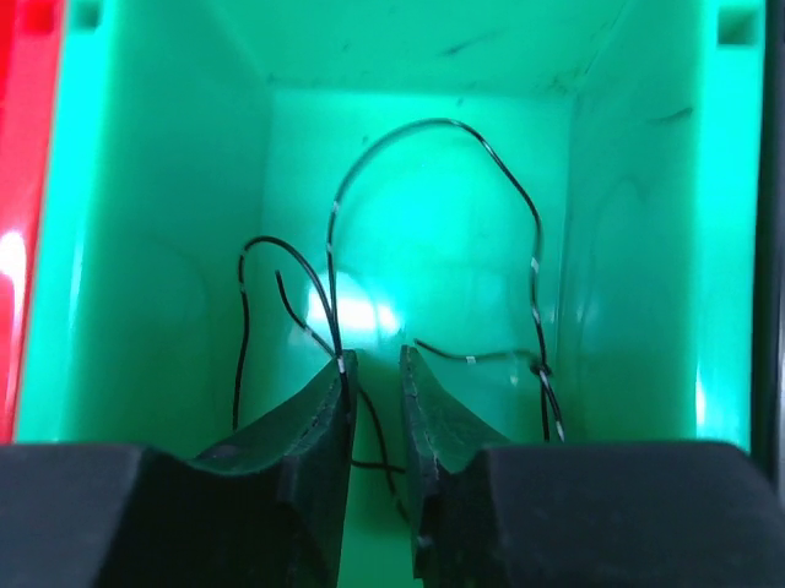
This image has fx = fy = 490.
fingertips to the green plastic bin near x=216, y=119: 0.081 metres.
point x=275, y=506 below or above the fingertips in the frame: Below.
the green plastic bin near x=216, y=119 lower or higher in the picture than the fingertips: Higher.
